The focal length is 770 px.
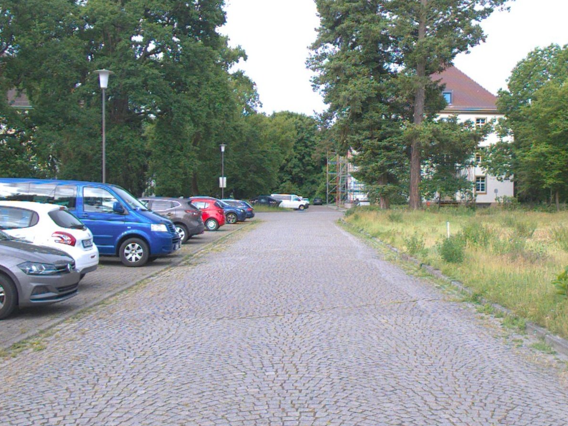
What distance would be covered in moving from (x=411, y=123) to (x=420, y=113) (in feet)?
14.0

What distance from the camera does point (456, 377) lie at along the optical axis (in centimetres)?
656

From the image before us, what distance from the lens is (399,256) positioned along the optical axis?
2197cm

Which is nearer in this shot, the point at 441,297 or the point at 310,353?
the point at 310,353

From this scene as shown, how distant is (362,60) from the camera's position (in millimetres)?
59181

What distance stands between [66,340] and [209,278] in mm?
6400

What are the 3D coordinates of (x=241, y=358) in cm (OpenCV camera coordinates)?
(-41, 134, 756)

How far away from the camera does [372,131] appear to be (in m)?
60.0

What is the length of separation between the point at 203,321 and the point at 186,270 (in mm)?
7783

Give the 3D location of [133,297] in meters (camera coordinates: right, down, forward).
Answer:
(-2.56, 1.37, 13.45)

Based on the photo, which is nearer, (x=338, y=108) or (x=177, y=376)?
(x=177, y=376)

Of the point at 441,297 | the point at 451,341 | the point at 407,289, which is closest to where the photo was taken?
the point at 451,341

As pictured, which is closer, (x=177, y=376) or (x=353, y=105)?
(x=177, y=376)

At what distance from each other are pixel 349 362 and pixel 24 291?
205 inches

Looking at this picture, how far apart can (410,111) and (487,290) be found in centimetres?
5200

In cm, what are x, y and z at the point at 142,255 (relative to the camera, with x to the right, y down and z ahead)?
(-338, 97, 1881)

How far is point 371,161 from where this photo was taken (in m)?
59.7

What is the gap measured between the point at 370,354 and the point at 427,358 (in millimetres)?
565

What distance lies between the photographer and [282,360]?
740cm

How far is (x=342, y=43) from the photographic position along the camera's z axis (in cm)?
6144

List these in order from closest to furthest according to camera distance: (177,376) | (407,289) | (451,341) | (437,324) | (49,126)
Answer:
(177,376) → (451,341) → (437,324) → (407,289) → (49,126)

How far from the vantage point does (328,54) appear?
63806 millimetres

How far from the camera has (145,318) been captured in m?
10.4
